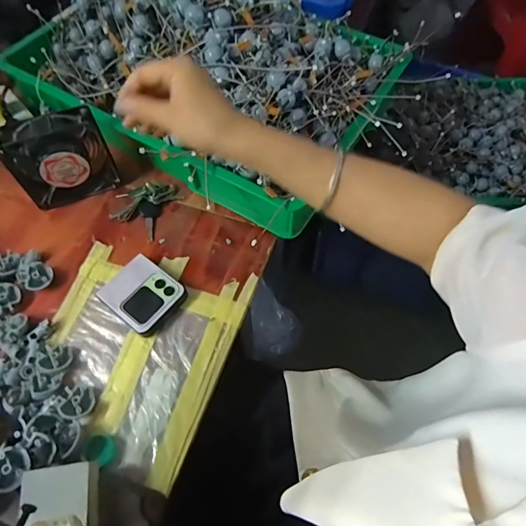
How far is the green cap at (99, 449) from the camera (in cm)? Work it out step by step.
Edges: (84, 450), (118, 450)
Real size across the view ≈ 3.5 cm
Apparent size = 118 - 84 = 34 px
Focal length ≈ 390 px
Distance from the camera = focal length · real size / apparent size = 390 · 3.5 / 34 = 40.1 cm
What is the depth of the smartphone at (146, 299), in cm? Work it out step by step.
Edges: (118, 273), (167, 317)
Real size across the view ≈ 8.3 cm
Apparent size = √((167 - 118)² + (317 - 273)²) = 66 px
Distance from the camera = focal length · real size / apparent size = 390 · 8.3 / 66 = 49.0 cm
